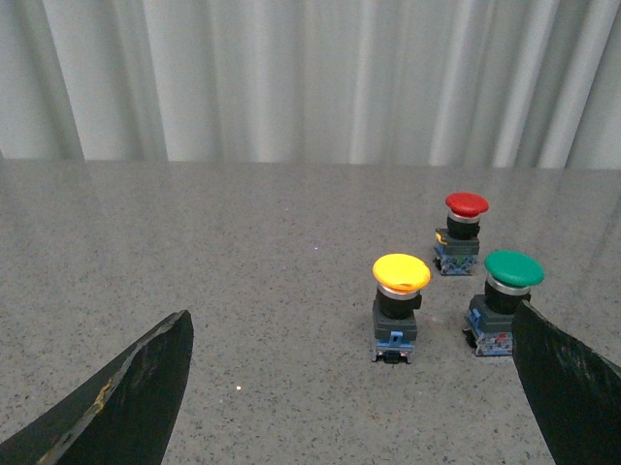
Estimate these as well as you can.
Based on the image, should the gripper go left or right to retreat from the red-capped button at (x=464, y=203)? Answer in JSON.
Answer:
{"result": "left"}
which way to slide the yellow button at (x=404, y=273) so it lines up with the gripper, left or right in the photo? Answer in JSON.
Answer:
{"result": "left"}
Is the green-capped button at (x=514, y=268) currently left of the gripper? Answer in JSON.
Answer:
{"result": false}
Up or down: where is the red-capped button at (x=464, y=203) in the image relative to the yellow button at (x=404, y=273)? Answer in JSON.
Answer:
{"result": "up"}
